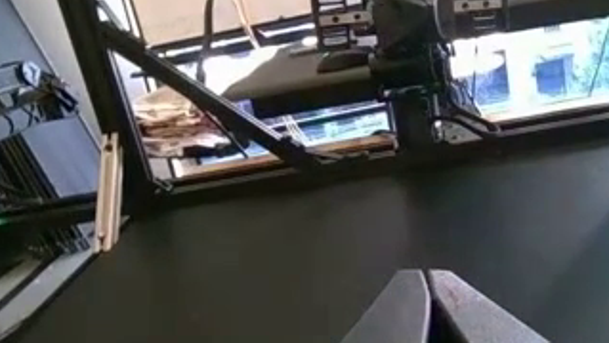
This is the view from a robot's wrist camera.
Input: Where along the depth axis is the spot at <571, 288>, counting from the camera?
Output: 418 millimetres, roughly.
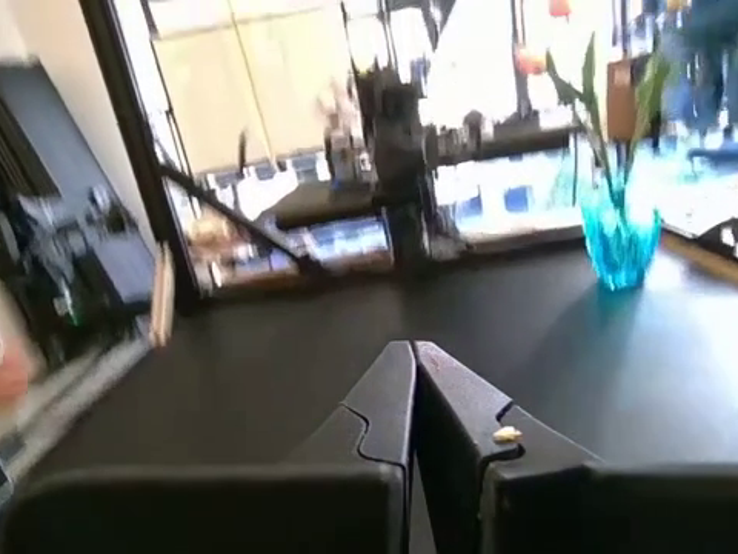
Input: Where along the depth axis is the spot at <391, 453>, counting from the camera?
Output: 61 millimetres, roughly.
